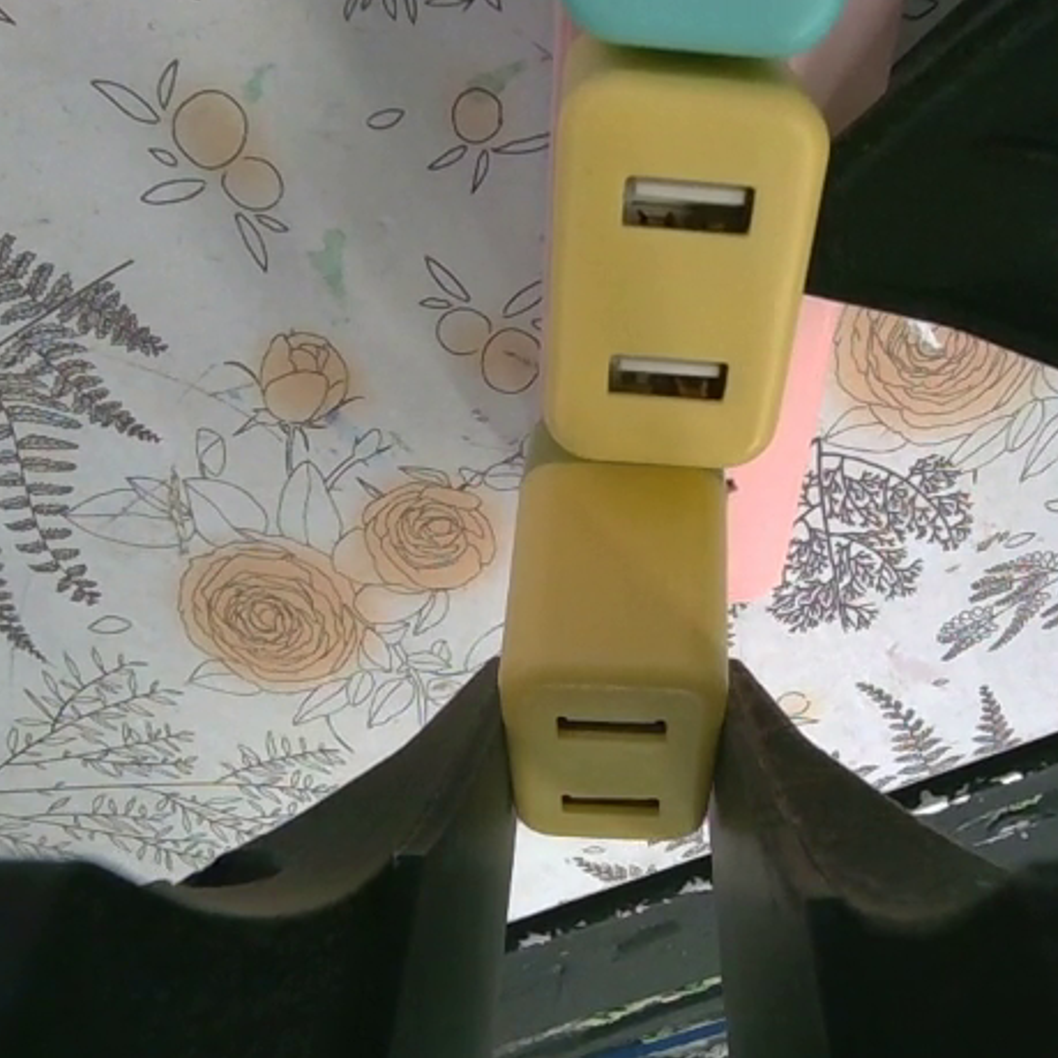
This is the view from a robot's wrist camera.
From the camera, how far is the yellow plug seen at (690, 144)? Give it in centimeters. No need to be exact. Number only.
9
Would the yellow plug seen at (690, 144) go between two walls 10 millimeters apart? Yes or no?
no
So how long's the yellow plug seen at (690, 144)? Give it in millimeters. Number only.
41
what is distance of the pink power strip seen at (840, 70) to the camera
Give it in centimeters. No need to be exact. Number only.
13
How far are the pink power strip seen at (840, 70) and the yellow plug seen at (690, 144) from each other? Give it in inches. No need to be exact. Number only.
2
